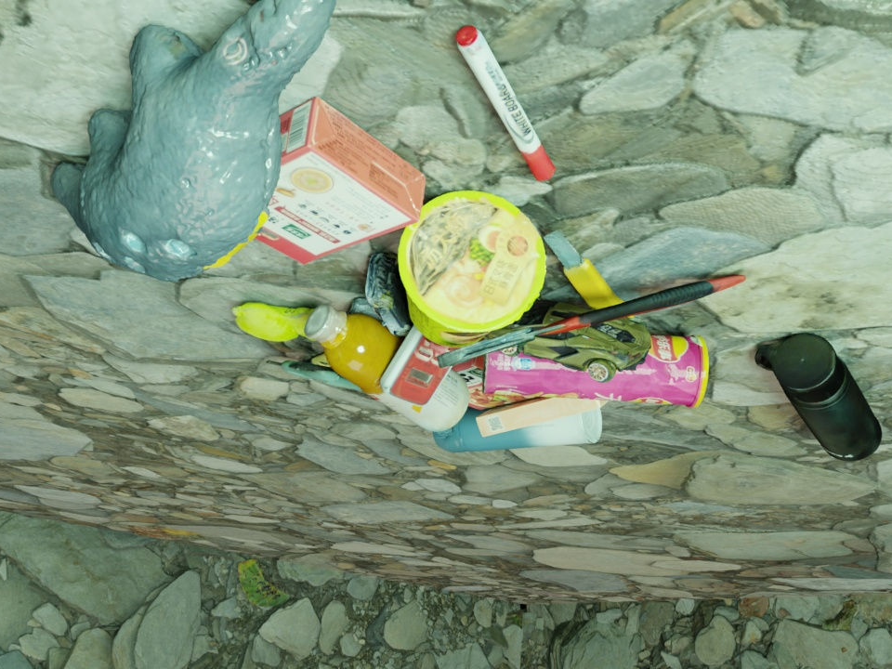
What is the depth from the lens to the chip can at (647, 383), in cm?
83.4
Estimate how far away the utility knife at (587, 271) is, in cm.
75.5
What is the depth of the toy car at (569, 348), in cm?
77.9
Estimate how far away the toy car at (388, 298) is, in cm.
78.4
